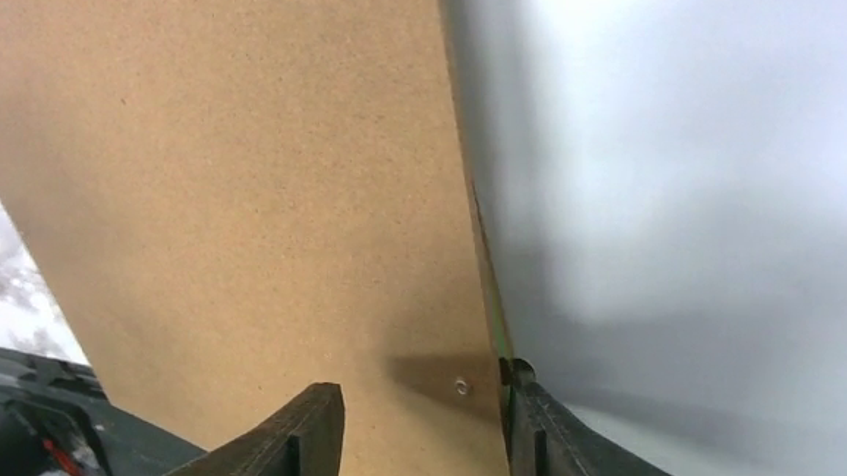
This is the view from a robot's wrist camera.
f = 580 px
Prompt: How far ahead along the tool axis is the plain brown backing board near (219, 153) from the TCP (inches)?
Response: about 2.8 in

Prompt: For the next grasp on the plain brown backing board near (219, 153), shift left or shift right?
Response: left

